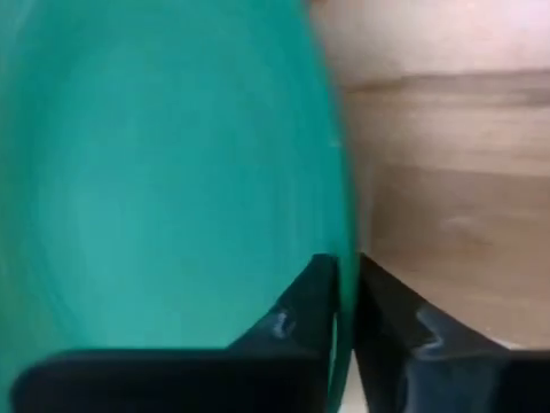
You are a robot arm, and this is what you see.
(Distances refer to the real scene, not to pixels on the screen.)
(1) Please compute the straight-line distance between the point at (256, 210) and the point at (130, 47). Reply in plain English.
Solution: About 8 centimeters apart.
(2) So is the point at (256, 210) further from the camera than 8.9 centimeters, would you say? (yes/no)
Solution: yes
(3) does the point at (471, 238) sit closer to the lens than the point at (130, 47) does
(yes/no)
Solution: yes
